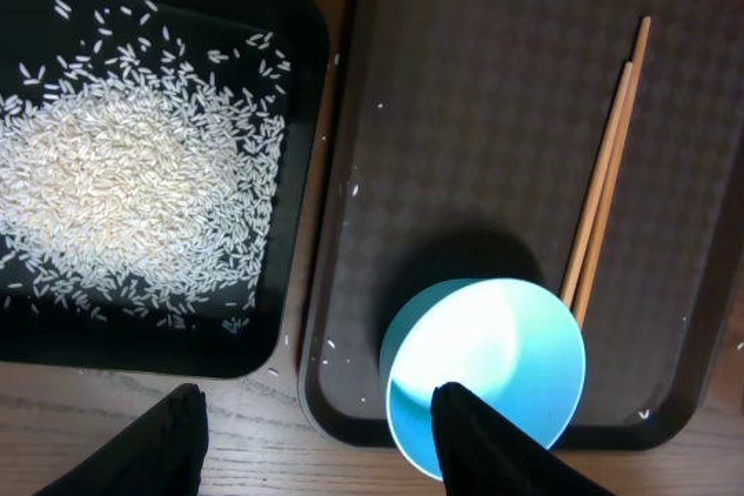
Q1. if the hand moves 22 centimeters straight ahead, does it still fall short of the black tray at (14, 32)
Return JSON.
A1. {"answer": false}

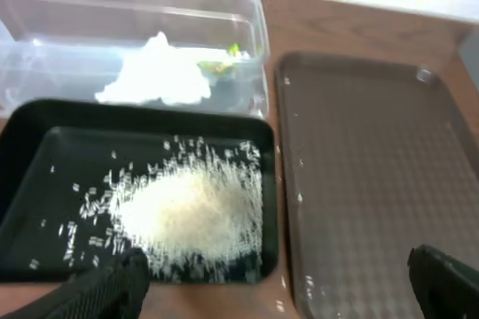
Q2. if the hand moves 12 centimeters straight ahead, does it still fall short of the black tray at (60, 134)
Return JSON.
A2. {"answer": true}

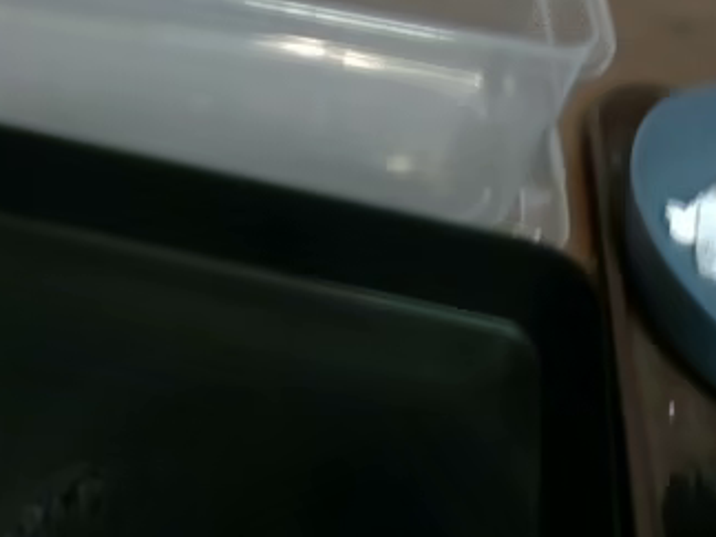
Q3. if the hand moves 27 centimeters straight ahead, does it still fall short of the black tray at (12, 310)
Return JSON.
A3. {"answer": false}

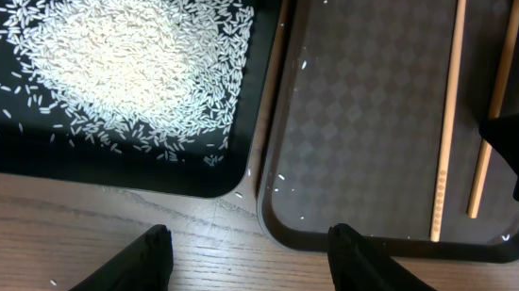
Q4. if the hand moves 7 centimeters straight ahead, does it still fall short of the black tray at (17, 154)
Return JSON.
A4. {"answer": true}

